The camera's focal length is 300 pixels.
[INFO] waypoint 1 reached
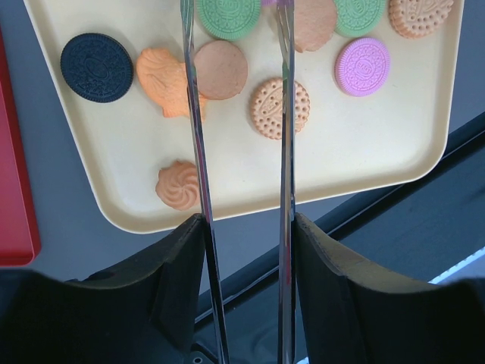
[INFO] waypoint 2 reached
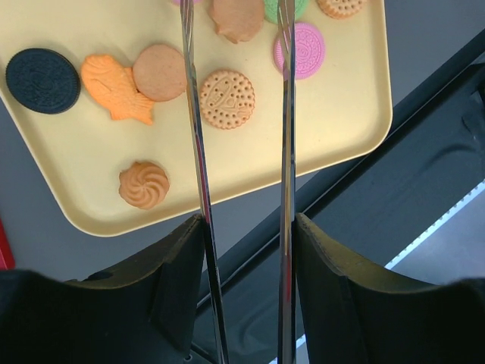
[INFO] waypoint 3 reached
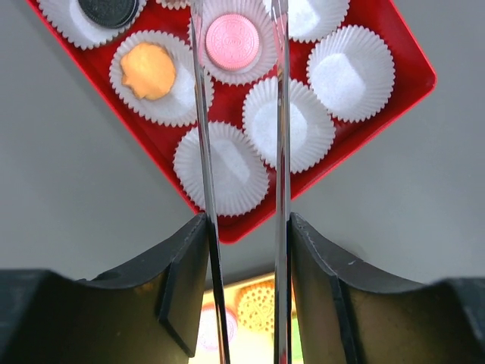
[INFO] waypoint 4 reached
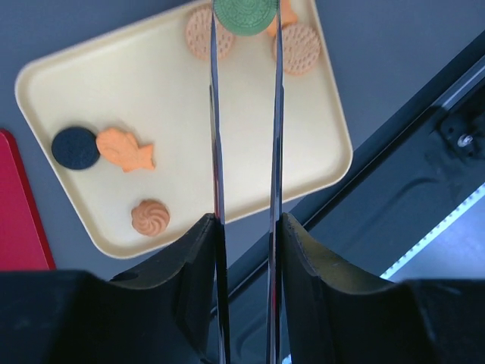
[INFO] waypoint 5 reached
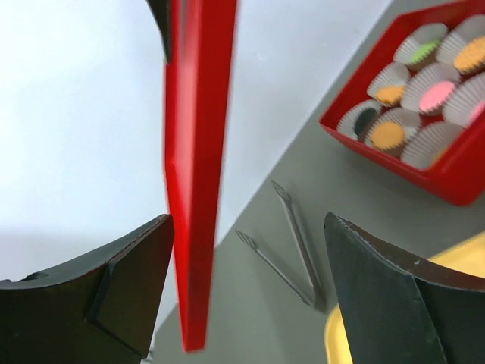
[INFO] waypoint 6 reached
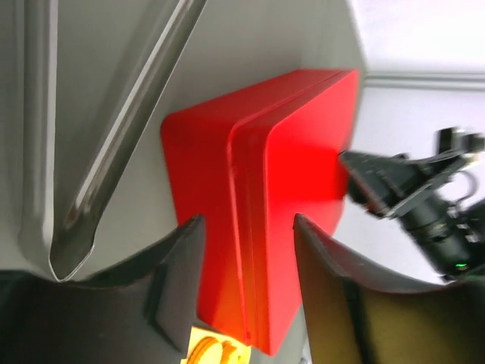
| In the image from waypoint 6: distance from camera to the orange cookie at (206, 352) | 10.9 in |
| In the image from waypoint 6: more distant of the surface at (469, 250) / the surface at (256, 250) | The surface at (469, 250) |
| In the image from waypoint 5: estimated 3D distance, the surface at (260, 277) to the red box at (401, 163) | 12.2 in |
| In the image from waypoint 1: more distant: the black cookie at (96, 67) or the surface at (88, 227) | The surface at (88, 227) |
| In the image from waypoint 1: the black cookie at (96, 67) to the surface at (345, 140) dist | 8.1 in |
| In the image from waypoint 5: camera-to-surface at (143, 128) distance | 24.3 in |
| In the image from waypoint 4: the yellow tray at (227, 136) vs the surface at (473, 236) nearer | The yellow tray at (227, 136) |
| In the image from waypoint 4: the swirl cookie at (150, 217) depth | 13.0 in |
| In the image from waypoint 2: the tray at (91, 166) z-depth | 9.8 in |
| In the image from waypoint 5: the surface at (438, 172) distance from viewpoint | 10.3 in |
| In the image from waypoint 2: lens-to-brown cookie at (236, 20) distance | 8.9 in |
